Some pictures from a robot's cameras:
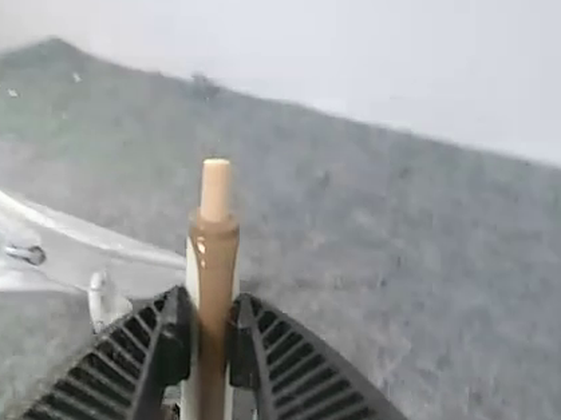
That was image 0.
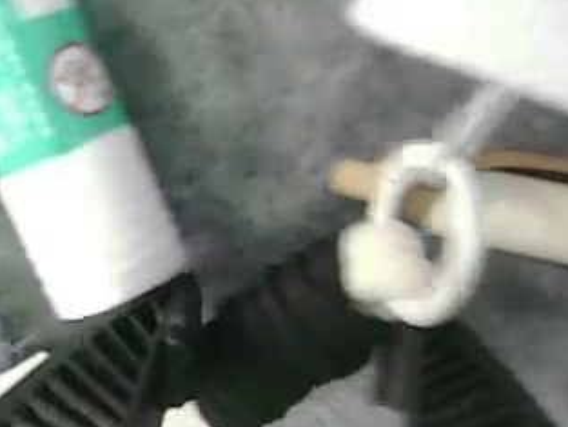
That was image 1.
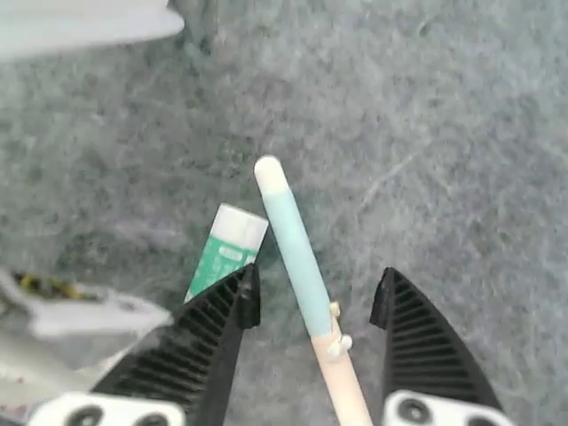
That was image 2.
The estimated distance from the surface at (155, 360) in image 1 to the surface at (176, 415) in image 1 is 0.02 metres.
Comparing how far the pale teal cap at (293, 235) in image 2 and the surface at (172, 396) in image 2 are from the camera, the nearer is the surface at (172, 396) in image 2.
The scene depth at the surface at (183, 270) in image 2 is 0.16 metres.
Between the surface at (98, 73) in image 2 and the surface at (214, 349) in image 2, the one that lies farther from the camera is the surface at (98, 73) in image 2.
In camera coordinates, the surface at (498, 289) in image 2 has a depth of 0.17 metres.
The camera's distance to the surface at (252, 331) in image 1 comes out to 0.11 metres.
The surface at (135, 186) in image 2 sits 0.16 metres from the camera.
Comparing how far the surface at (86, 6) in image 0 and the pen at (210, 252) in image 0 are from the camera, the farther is the surface at (86, 6) in image 0.
